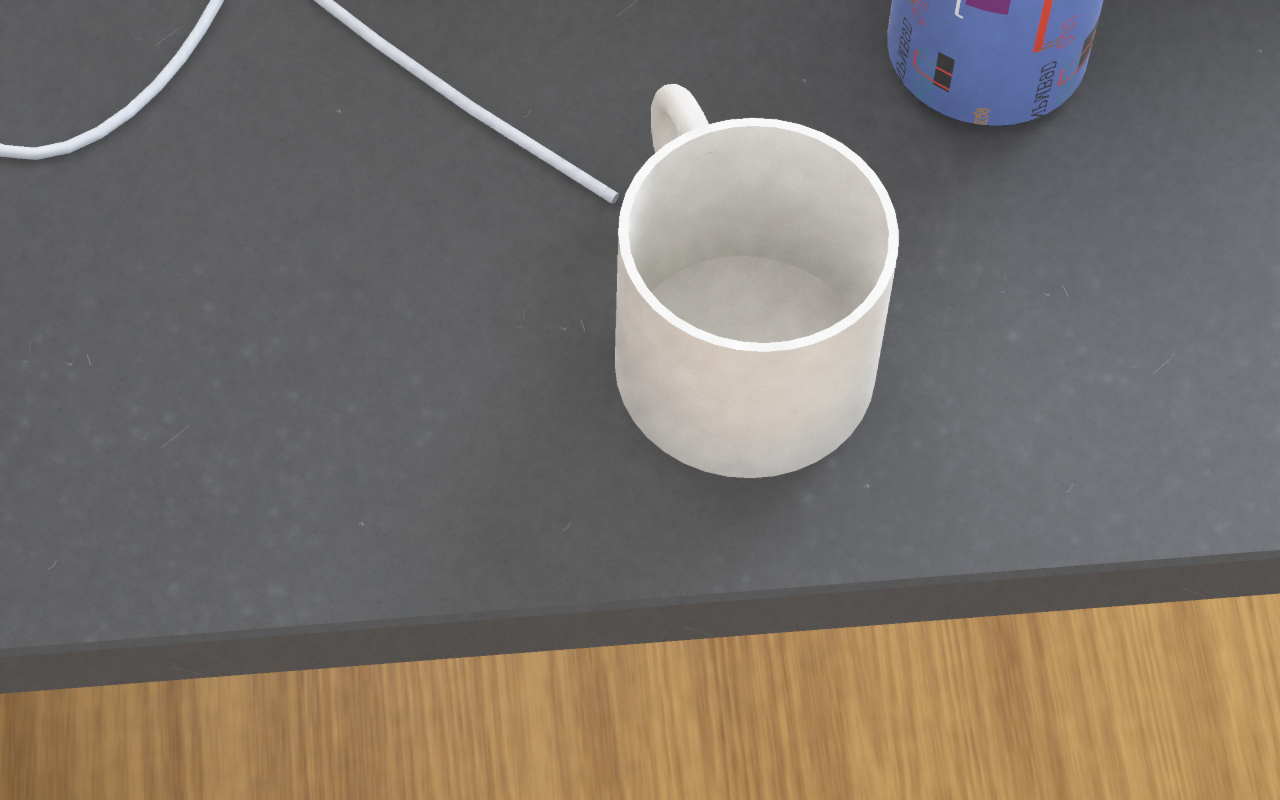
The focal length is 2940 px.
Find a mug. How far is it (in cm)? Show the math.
Location: (755, 274)
Opposite edges: (716, 473), (778, 120)
Size in pixels = √((778 - 716)² + (473 - 120)²) = 358 px
Physical size ≈ 11.5 cm
Depth = focal length × physical size / size in pixels = 2940 × 11.5 / 358 = 94.4 cm
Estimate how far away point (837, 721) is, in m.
1.86
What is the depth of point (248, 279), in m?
0.98
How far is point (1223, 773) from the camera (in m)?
1.85
